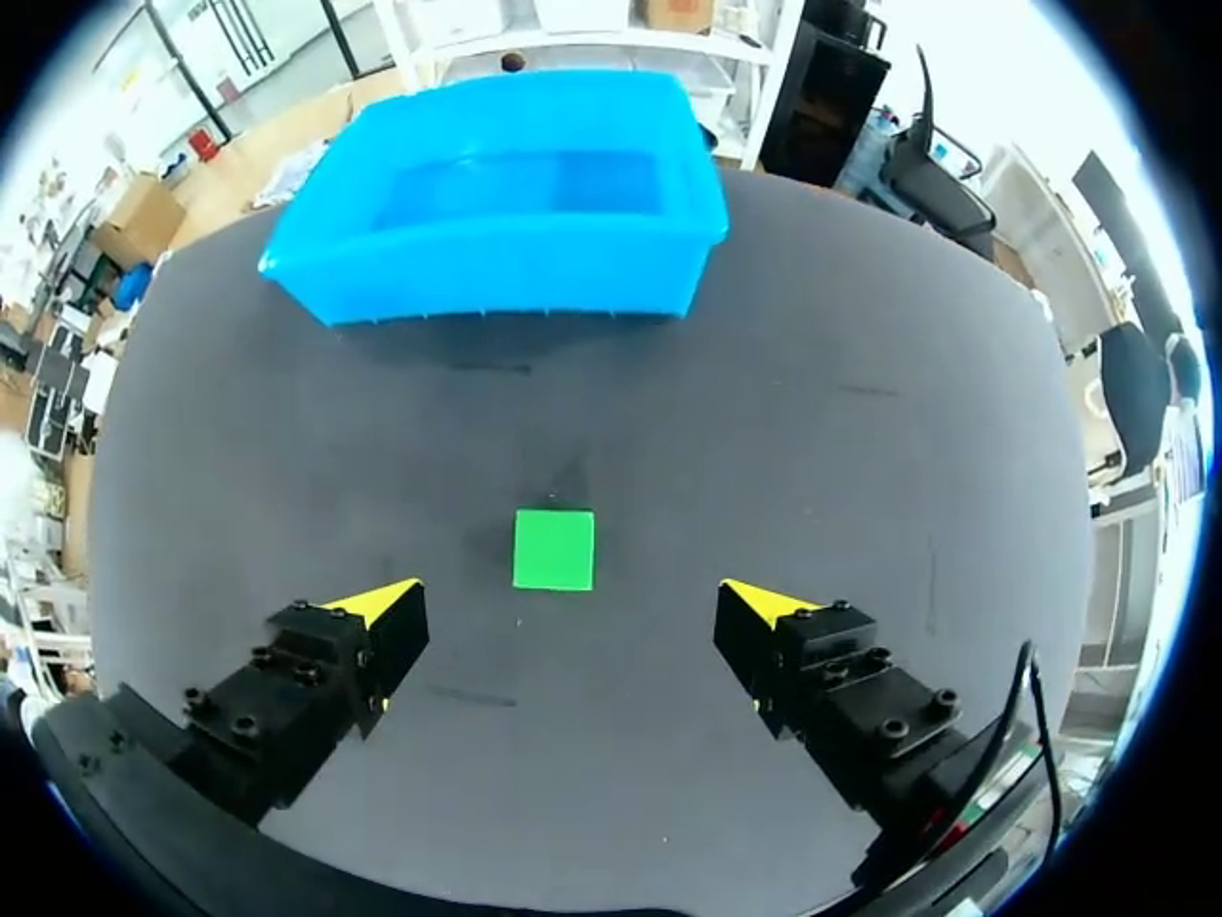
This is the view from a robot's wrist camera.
<question>For a two-finger grasp, how wide is the green cube seen at (x=556, y=547)? No need to be exact.</question>
<answer>around 0.03 metres</answer>
<question>Seen from the camera, which is farther off, the blue box seen at (x=499, y=191) or the green cube seen at (x=556, y=547)?</question>
<answer>the blue box</answer>
